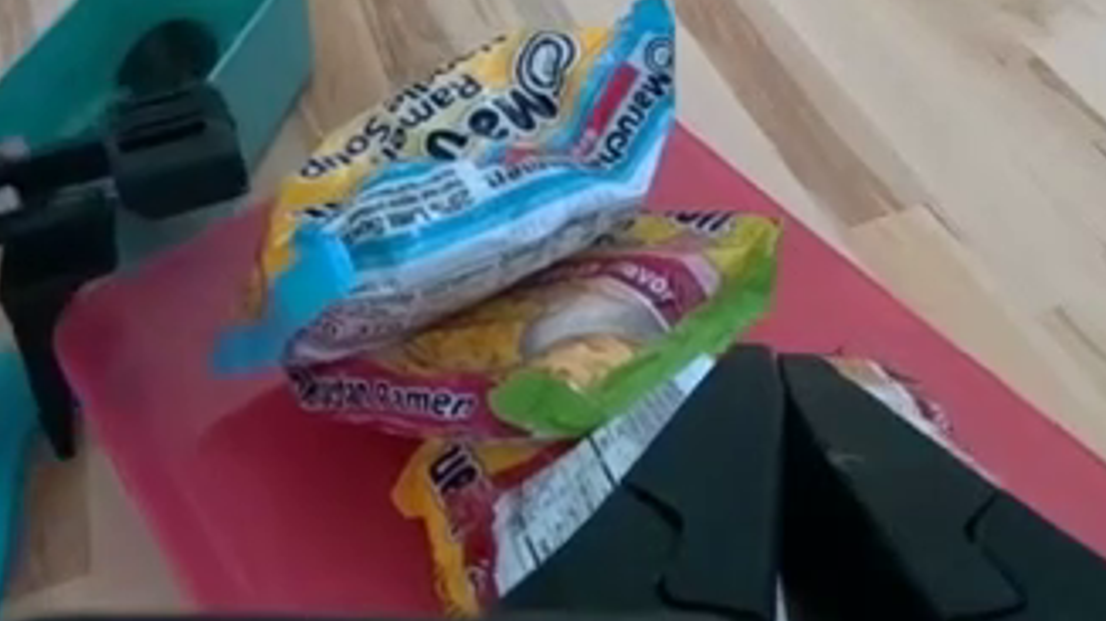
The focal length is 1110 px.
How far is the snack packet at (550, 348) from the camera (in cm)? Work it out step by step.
Actual span: about 11.5 cm
Edges: (369, 423), (771, 258)
Apparent span = sqrt((771 - 369)^2 + (423 - 258)^2) = 435 px
Distance = focal length * actual span / apparent span = 1110 * 11.5 / 435 = 29.3 cm
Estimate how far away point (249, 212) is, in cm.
34.3
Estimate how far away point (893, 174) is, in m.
0.433
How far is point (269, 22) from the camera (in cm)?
42.0
